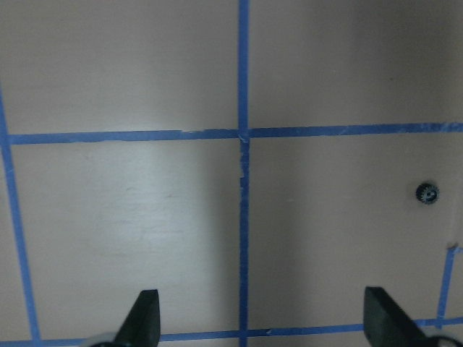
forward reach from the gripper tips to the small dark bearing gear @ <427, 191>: 8.2in
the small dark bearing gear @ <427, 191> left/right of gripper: Right
